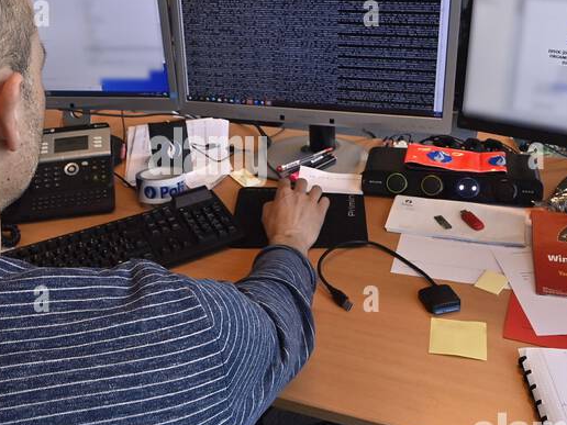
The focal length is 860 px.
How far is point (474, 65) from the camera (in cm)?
124.1
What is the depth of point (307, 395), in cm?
97.6
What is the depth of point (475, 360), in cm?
99.8
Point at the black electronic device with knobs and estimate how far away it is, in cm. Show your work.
Location: (451, 181)
Edges: (363, 172), (544, 187)
Size in the image = sqrt((544 - 363)^2 + (187 - 172)^2) = 182 px
Real size ≈ 27.8 cm
Depth = focal length * real size / size in the image = 860 * 27.8 / 182 = 131.4 cm
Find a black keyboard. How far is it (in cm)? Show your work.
Location: (142, 235)
Edges: (6, 256), (231, 219)
Size in the image = sqrt((231 - 6)^2 + (256 - 219)^2) = 228 px
Real size ≈ 32.9 cm
Depth = focal length * real size / size in the image = 860 * 32.9 / 228 = 124.1 cm
